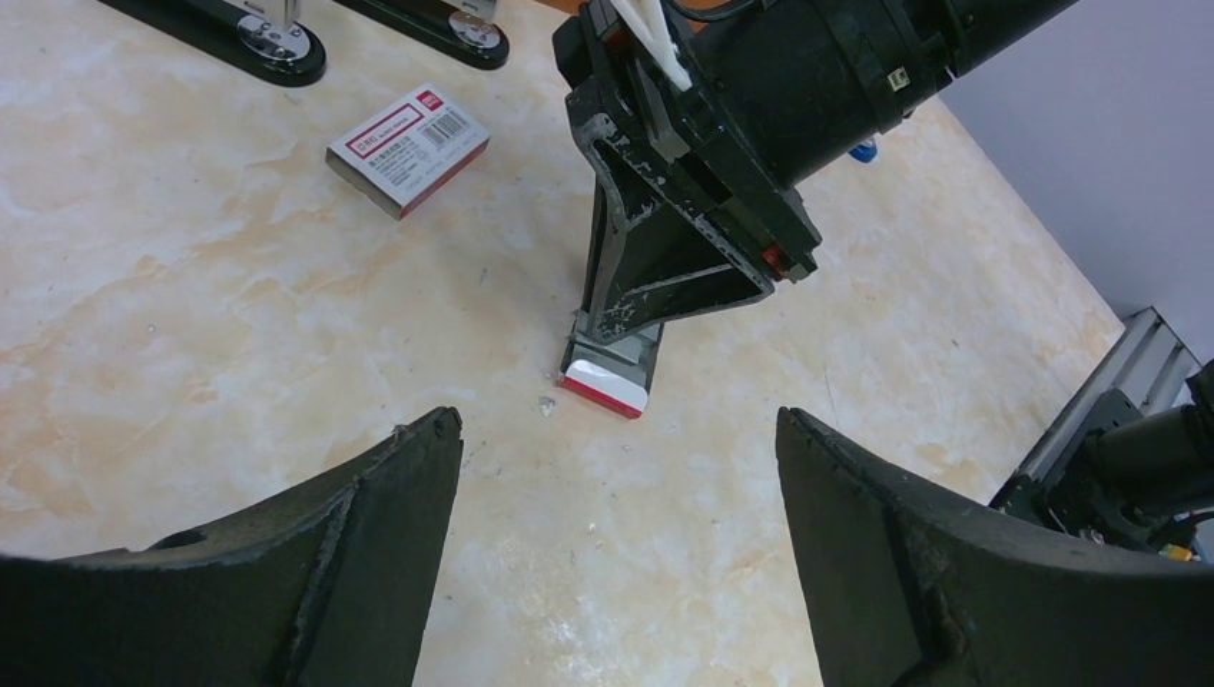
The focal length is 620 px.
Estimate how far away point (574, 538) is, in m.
0.24
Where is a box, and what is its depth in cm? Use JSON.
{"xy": [402, 153], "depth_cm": 26.9}
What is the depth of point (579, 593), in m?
0.23
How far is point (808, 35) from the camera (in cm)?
16.3
